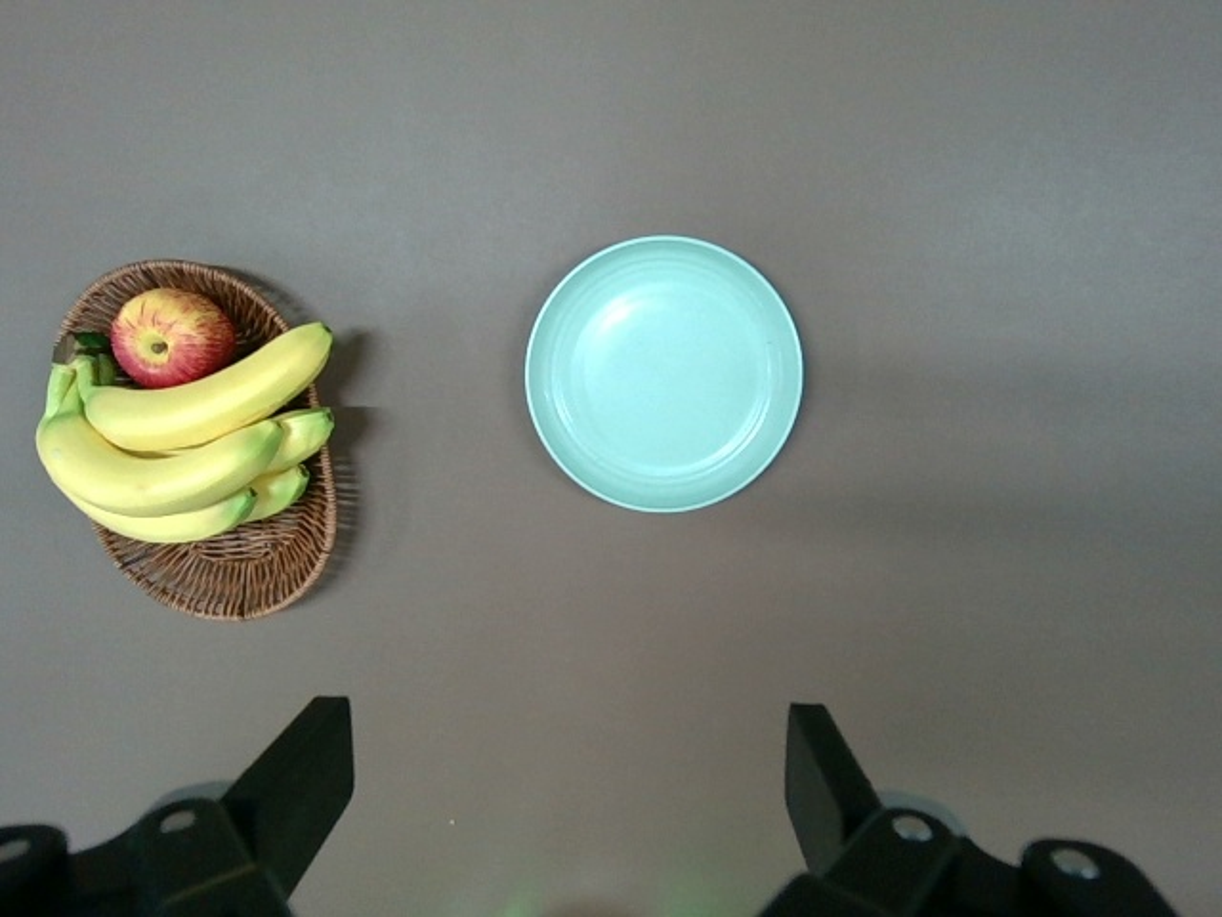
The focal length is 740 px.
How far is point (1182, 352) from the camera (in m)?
0.530
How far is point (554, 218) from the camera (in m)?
0.536
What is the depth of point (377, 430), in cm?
58.1
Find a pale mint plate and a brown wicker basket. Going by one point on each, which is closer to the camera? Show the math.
Pale mint plate: at (663, 354), depth ≈ 54.6 cm
Brown wicker basket: at (239, 574), depth ≈ 60.4 cm
Depths: 54.6 < 60.4
Closer to the camera: pale mint plate
